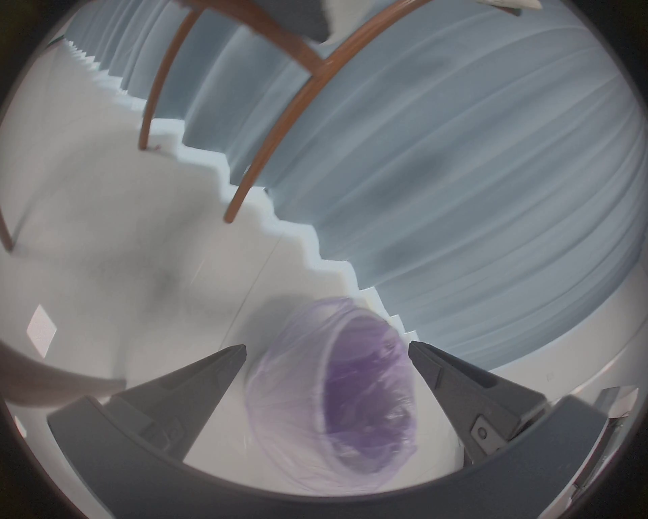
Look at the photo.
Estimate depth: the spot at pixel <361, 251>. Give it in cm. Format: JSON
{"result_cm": 64}
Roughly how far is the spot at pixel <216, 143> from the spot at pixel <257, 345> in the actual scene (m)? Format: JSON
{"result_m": 0.56}
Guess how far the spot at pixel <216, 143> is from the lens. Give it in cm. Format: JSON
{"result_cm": 41}
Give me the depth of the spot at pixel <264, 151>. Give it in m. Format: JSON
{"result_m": 0.27}
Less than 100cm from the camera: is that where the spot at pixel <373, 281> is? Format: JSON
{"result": true}
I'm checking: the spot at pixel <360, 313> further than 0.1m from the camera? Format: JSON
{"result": true}
